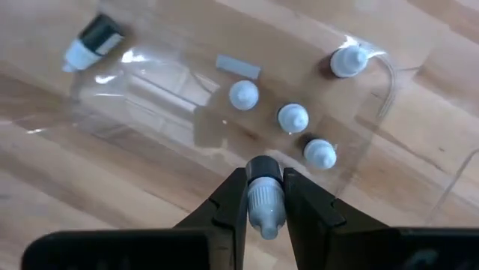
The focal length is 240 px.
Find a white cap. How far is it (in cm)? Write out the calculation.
Location: (293, 118)
Endpoints: (293, 103), (293, 132)
Apparent span = 132 − 103 = 29 px
Physical span ≈ 1.8 cm
Distance = focal length × physical span ÷ apparent span = 240 × 1.8 ÷ 29 = 14.9 cm
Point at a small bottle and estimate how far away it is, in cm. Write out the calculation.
Location: (100, 37)
Endpoints: (65, 71), (114, 22)
Apparent span = √((114 − 65)² + (71 − 22)²) = 69 px
Physical span ≈ 5.0 cm
Distance = focal length × physical span ÷ apparent span = 240 × 5.0 ÷ 69 = 17.4 cm
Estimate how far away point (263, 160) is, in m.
0.12
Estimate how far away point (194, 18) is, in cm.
17.6
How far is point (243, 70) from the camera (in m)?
0.18
